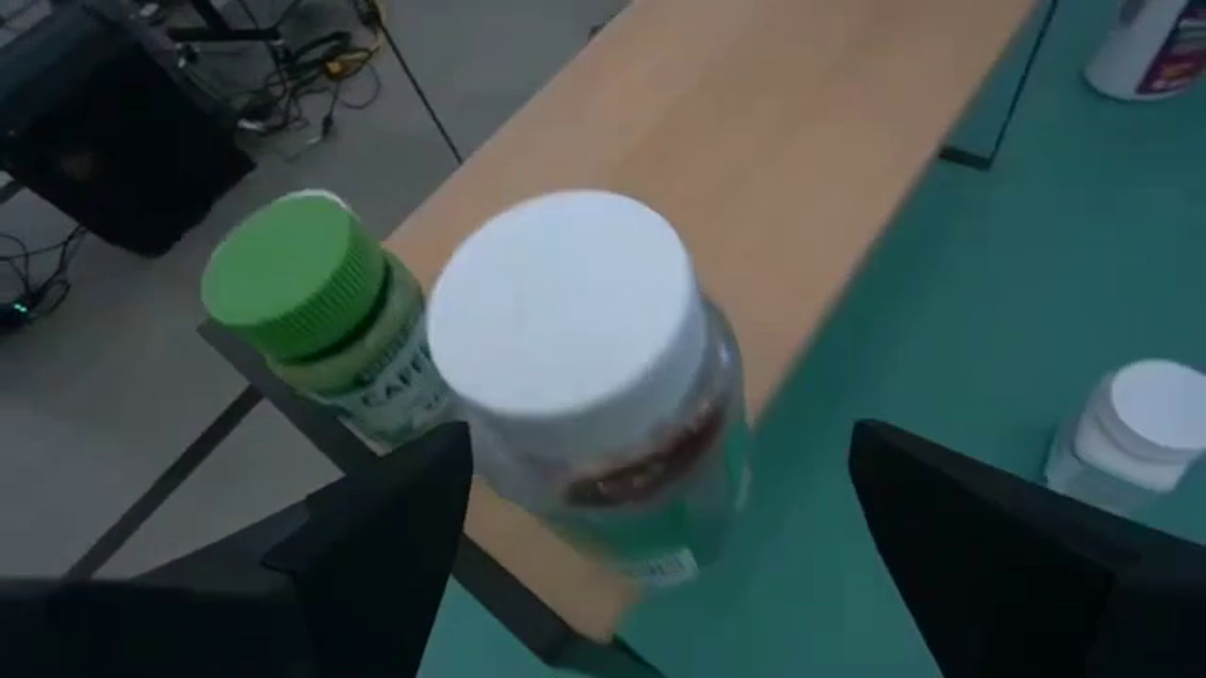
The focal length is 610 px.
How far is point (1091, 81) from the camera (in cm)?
43.0
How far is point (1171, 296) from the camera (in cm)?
34.3
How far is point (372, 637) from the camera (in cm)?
7.3
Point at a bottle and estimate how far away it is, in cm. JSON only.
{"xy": [308, 290], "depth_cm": 15.0}
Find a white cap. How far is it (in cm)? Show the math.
Position in the image: (568, 321)
Edge pixels: (461, 397), (686, 252)
Span in pixels = sqrt((686 - 461)^2 + (397 - 252)^2) = 268 px
Physical span: about 4.6 cm
Distance from the camera = focal length * physical span / span in pixels = 610 * 4.6 / 268 = 10.5 cm
